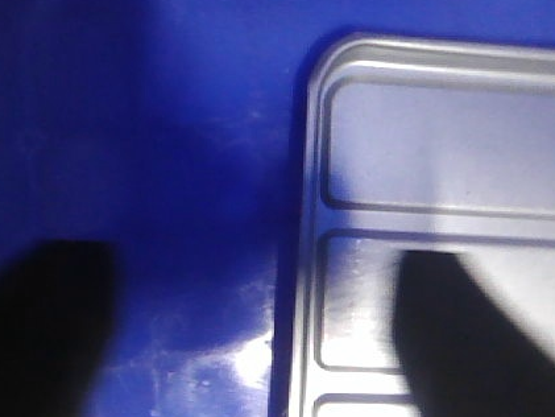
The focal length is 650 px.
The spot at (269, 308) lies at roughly 7 inches from the camera.
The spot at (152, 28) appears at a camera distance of 7 inches.
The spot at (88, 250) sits 4 inches from the camera.
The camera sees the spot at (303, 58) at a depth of 7 inches.
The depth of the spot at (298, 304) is 6 inches.
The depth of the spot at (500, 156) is 6 inches.
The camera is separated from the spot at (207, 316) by 7 inches.
